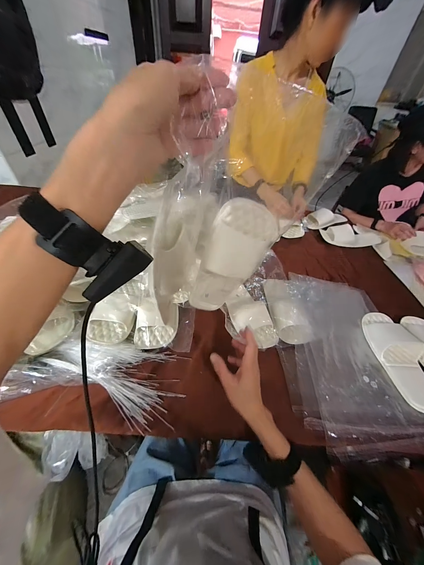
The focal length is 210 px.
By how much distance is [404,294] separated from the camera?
720 millimetres

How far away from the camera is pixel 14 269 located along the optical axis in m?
0.154

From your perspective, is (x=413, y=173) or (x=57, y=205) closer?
(x=57, y=205)

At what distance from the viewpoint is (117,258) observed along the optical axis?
0.649ft

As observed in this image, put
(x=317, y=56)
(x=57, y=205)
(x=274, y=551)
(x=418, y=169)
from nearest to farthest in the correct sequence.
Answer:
(x=57, y=205) → (x=274, y=551) → (x=317, y=56) → (x=418, y=169)

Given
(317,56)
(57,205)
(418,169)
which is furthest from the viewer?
(418,169)

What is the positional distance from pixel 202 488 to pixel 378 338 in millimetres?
573

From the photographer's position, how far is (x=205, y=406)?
0.455m

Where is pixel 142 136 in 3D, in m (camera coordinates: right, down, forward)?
(-0.054, -0.114, 0.164)

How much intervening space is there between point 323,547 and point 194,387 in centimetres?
29.0

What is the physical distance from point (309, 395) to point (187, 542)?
13.13 inches

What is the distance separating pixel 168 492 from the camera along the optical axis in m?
0.469

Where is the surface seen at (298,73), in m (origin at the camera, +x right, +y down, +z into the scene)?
(0.336, -0.811, 0.815)

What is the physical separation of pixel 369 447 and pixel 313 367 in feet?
0.517

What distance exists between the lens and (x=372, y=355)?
0.528 metres

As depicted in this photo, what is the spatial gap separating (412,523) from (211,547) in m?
0.605

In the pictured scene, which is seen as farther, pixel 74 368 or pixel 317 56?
pixel 317 56

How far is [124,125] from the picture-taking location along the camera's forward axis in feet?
0.510

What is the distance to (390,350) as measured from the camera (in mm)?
534

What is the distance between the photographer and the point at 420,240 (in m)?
1.109

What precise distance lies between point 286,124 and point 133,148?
977mm

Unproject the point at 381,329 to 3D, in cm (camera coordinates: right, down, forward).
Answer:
(46.0, 12.8, 57.1)
